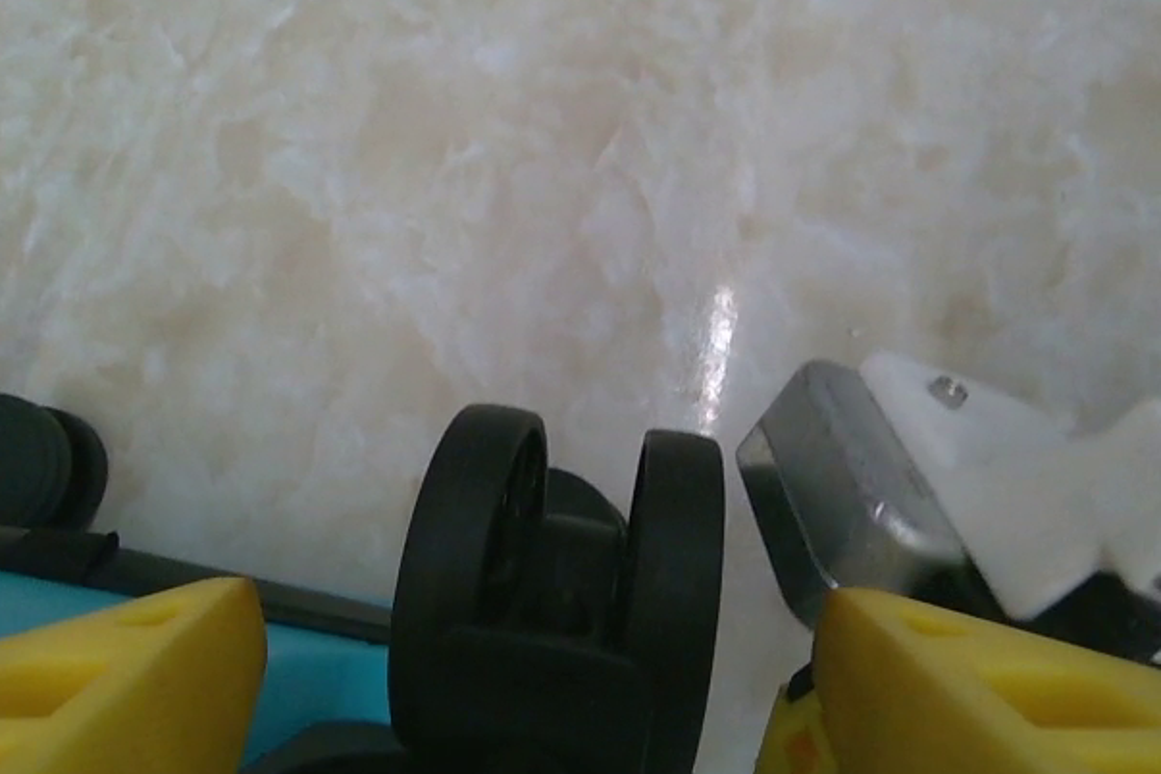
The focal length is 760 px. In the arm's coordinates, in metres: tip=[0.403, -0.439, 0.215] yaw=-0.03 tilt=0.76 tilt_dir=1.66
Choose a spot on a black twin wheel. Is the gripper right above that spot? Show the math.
Black twin wheel: at (565, 603)
Spot straight below the gripper: (543, 621)
Offset right in the image ≈ 0.002 m
Offset up in the image ≈ 0.002 m
Image right, in the arm's axes = (cos(yaw), sin(yaw)) = (cos(-0.03), sin(-0.03)) = (1.000, -0.030)
Image up, in the arm's axes = (-sin(yaw), cos(yaw)) = (0.030, 1.000)
Move = offset right * image right + offset up * image up = 0.002 * (1.000, -0.030) + 0.002 * (0.030, 1.000) = (0.002, 0.002) m
Target = tip + move = (0.403, -0.439) + (0.002, 0.002) = (0.405, -0.437) m
Length of the move = sqrt(0.002^2 + 0.002^2) = 0.003 m
Lined up (within 0.02 m)? 0.003 < 0.02, so yes
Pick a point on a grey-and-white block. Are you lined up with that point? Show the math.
Grey-and-white block: at (892, 476)
Spot straight below the gripper: (543, 621)
Offset right in the image ≈ 0.047 m
Offset up in the image ≈ 0.018 m
Image right, in the arm's axes = (cos(yaw), sin(yaw)) = (cos(-0.03), sin(-0.03)) = (1.000, -0.030)
Image up, in the arm's axes = (-sin(yaw), cos(yaw)) = (0.030, 1.000)
Move = offset right * image right + offset up * image up = 0.047 * (1.000, -0.030) + 0.018 * (0.030, 1.000) = (0.048, 0.017) m
Target = tip + move = (0.403, -0.439) + (0.048, 0.017) = (0.451, -0.422) m
Length of the move = sqrt(0.048^2 + 0.017^2) = 0.051 m
Lined up (within 0.02 m)? 0.051 >= 0.02, so no
